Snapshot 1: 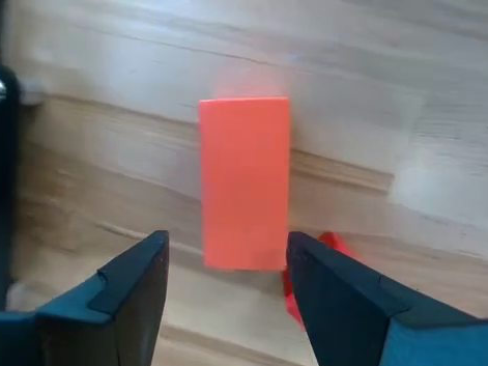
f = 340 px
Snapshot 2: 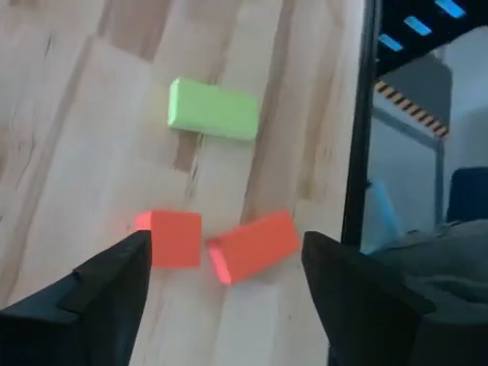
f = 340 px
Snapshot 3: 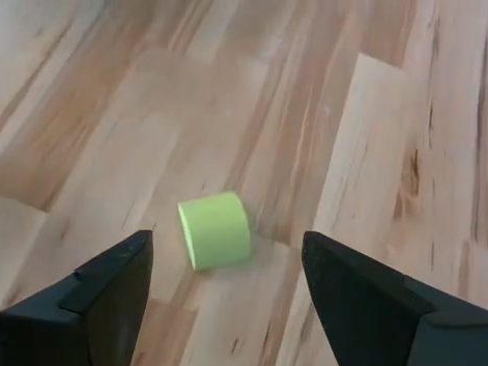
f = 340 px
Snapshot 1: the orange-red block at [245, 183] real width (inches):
1
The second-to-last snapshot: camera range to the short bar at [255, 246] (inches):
8
